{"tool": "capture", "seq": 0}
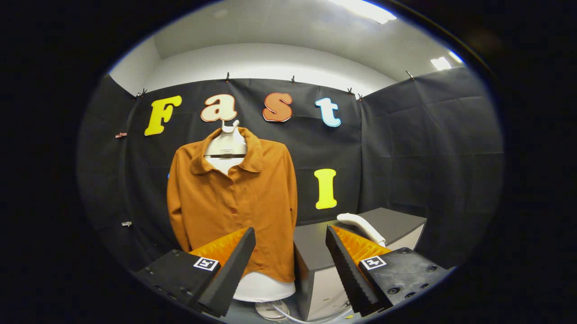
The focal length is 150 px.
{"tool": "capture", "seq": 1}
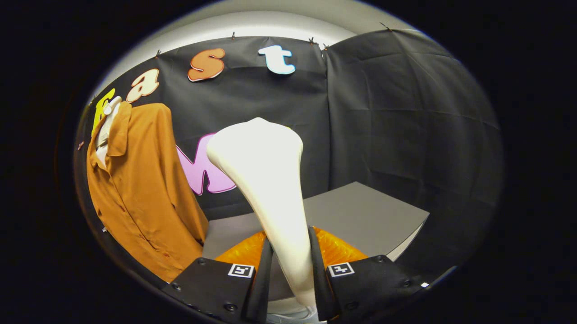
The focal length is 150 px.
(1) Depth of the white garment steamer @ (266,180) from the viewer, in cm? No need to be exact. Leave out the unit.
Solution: 12
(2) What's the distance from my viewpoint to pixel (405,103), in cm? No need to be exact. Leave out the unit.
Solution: 48
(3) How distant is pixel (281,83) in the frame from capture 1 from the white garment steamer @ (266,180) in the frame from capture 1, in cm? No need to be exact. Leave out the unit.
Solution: 79
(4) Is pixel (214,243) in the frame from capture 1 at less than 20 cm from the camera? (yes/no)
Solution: No.
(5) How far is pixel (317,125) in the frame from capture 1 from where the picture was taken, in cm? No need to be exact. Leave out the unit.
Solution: 85
